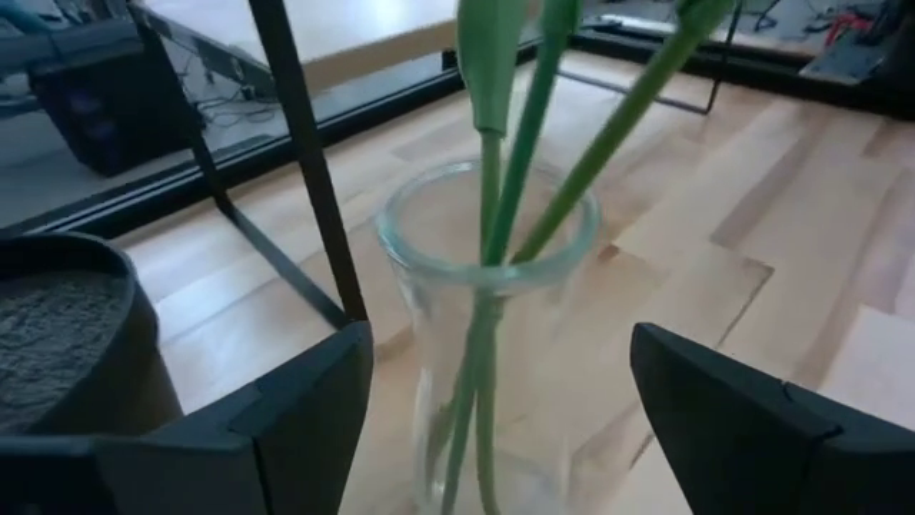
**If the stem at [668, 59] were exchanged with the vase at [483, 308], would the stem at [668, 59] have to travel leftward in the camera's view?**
yes

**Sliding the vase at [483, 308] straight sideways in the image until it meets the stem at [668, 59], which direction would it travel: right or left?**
right

